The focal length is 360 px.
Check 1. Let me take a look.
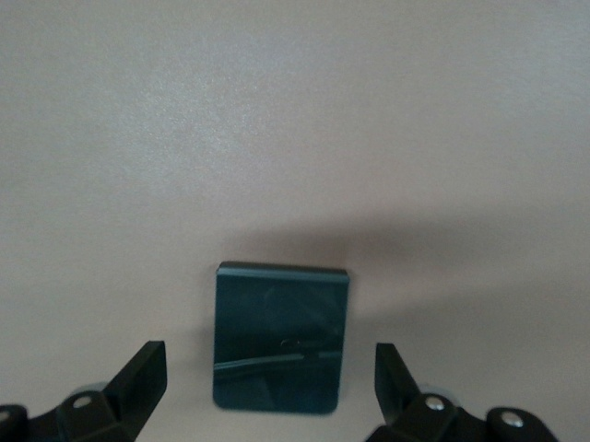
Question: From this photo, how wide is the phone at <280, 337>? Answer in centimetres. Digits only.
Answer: 7.0

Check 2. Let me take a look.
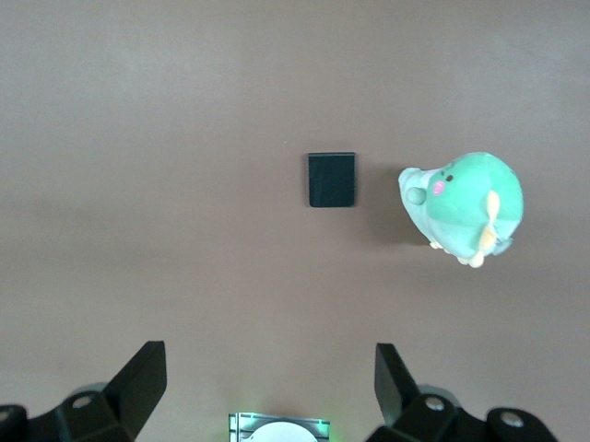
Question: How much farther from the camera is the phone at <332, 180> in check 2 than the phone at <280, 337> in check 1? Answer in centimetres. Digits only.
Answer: 36.8

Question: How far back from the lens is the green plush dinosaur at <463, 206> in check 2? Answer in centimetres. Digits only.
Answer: 38.8

